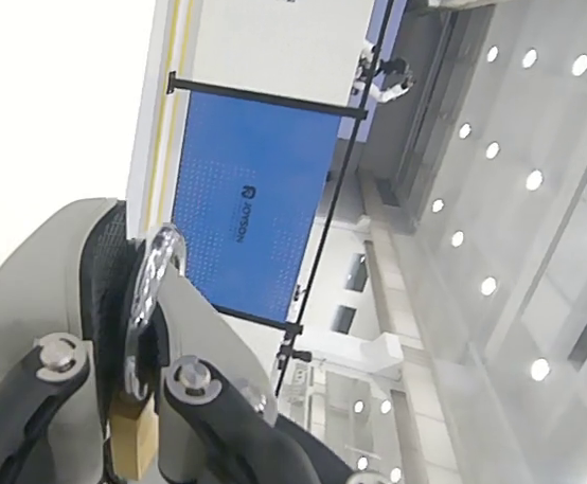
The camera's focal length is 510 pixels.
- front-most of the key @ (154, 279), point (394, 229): the key @ (154, 279)
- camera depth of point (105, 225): 0.11 m
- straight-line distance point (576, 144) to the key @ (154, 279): 5.97 m
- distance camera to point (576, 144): 5.43 m
